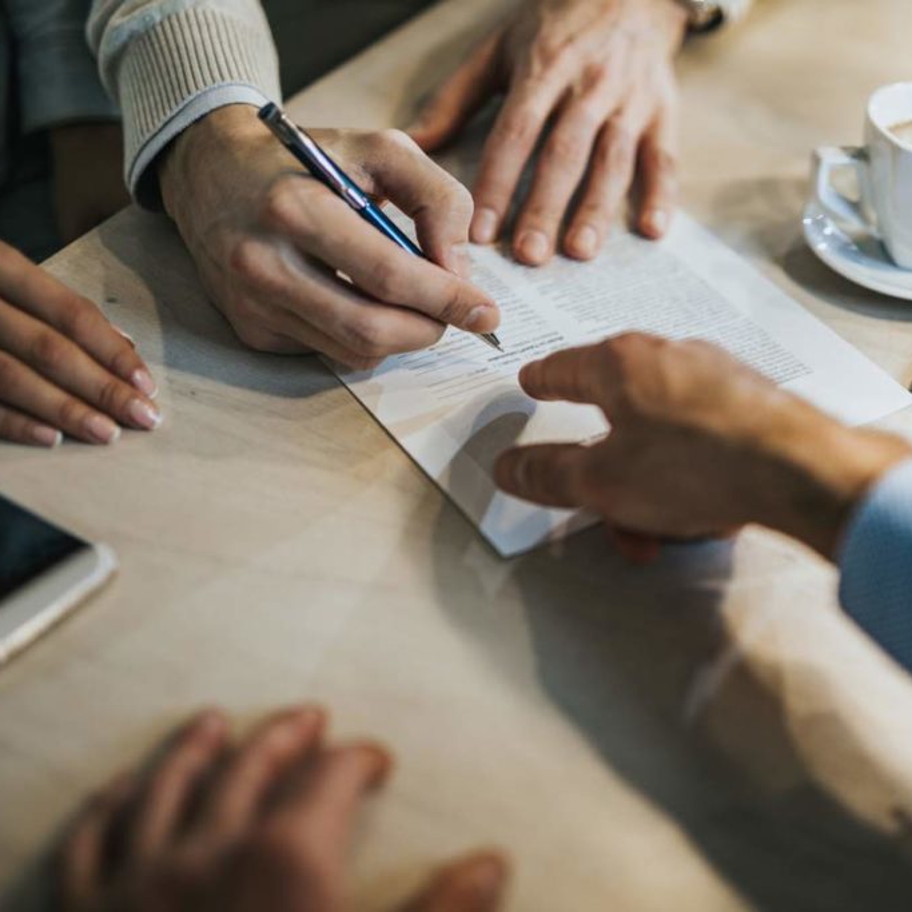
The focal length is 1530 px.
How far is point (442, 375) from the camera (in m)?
0.770
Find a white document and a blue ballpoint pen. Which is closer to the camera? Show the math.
White document: at (582, 310), depth ≈ 81.9 cm
Blue ballpoint pen: at (342, 183), depth ≈ 74.2 cm
Comparison: 74.2 < 81.9
Closer: blue ballpoint pen
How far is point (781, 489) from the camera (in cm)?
62.9
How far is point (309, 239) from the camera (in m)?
0.732
